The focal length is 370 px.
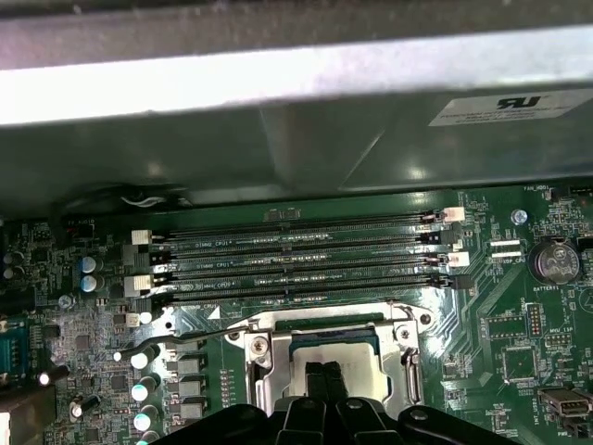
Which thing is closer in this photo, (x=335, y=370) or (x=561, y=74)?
(x=561, y=74)

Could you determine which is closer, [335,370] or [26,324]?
[335,370]

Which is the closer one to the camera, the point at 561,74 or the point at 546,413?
the point at 561,74

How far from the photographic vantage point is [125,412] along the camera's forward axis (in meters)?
0.178

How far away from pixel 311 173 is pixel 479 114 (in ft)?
0.218

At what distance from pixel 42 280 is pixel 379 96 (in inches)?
7.96

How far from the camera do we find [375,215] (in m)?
0.181

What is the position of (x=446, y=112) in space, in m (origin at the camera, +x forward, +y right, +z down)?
(0.078, 0.032, -0.025)

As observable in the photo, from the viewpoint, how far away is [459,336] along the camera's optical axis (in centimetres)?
18.0

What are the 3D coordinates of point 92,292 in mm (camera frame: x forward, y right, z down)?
(181, -101, 32)

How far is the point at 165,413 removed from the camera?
17.8 cm

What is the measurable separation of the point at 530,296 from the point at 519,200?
0.048 metres

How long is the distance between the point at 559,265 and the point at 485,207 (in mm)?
44

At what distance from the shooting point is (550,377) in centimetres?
17.9

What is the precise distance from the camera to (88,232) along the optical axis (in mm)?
182

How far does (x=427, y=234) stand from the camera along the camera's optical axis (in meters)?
0.177

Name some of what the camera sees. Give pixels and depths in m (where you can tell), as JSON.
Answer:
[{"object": "cpu", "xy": [363, 364], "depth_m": 0.172}, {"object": "cover", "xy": [258, 364], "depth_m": 0.176}, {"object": "thin wire lever", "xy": [197, 336]}]

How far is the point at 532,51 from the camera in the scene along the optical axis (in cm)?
3.5
